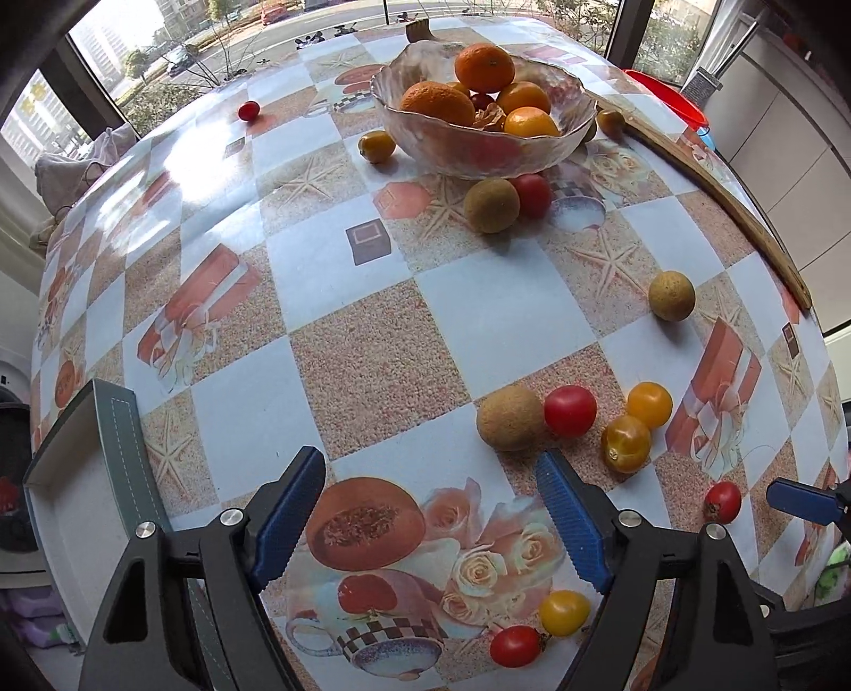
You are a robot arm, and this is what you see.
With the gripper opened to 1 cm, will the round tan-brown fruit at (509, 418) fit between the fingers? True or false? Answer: False
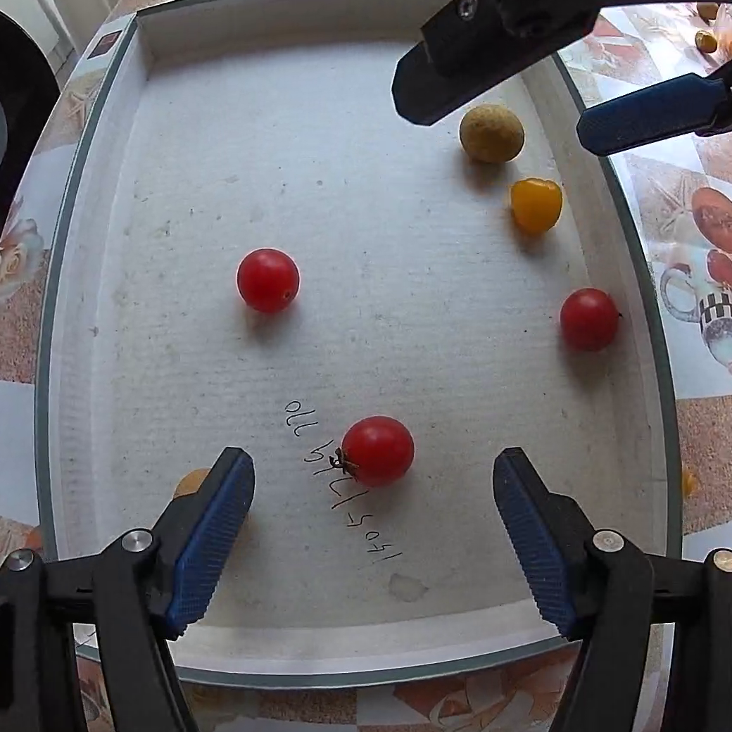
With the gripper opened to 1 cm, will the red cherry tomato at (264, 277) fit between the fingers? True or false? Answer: False
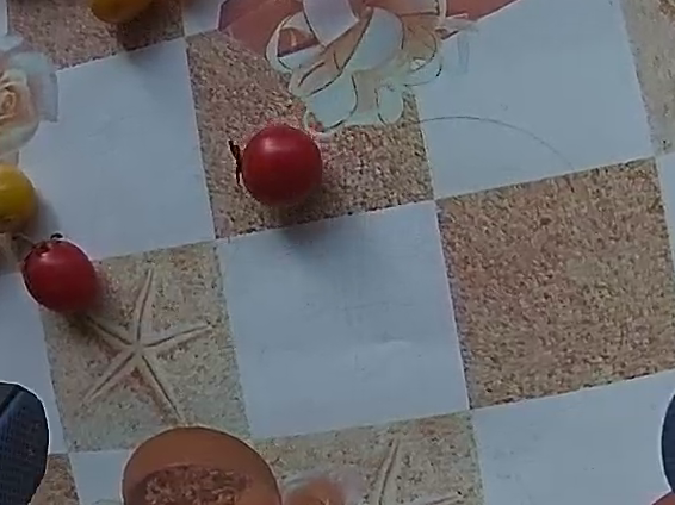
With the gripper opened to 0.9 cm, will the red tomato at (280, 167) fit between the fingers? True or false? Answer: False
